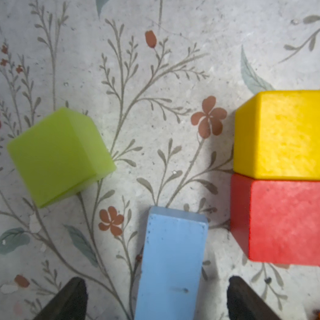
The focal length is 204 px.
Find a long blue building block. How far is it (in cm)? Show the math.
Pixel: (171, 275)
Opposite edges: (141, 273), (199, 282)
Span in the image = sqrt((199 - 141)^2 + (282 - 273)^2) = 59 px
Real span: about 2.9 cm
Distance = focal length * real span / span in the image = 204 * 2.9 / 59 = 10.0 cm
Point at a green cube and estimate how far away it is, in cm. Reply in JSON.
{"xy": [60, 155], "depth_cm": 8.6}
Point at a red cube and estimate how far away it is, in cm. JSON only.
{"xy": [285, 217], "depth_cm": 8.1}
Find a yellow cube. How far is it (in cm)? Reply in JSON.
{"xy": [288, 135], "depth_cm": 7.8}
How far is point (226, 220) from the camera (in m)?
0.107
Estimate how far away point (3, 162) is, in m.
0.113
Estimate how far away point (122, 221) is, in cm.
11.0
